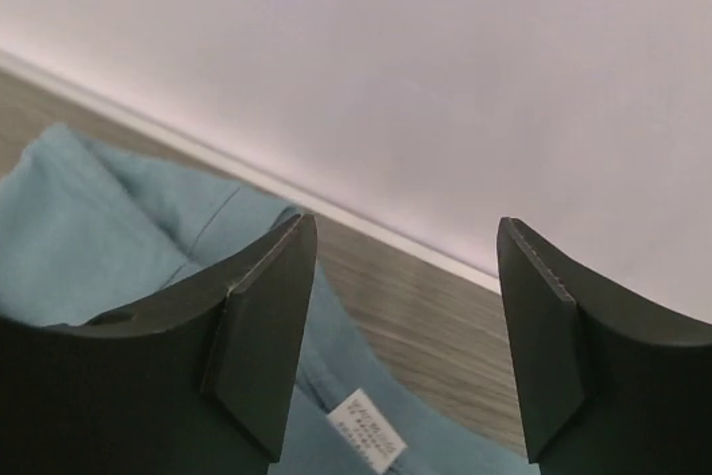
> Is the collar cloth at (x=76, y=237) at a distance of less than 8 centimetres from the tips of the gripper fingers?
No.
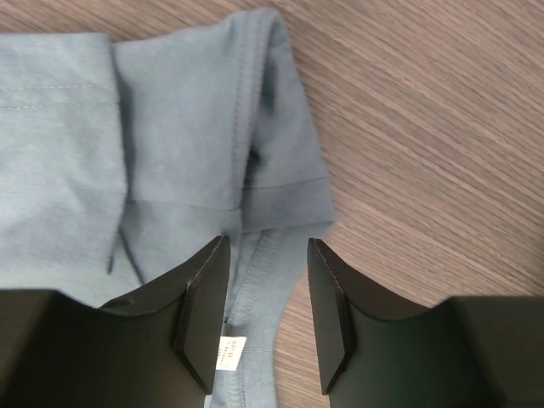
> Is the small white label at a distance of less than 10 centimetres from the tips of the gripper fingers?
Yes.
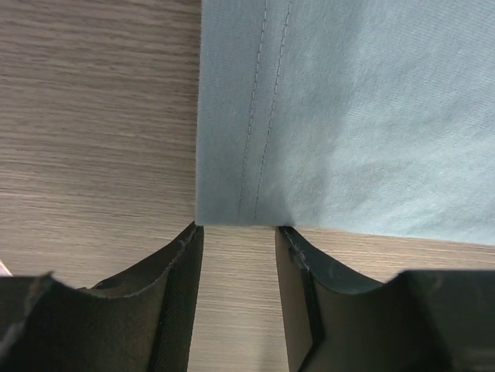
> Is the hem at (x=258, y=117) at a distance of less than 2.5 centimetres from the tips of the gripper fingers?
No.
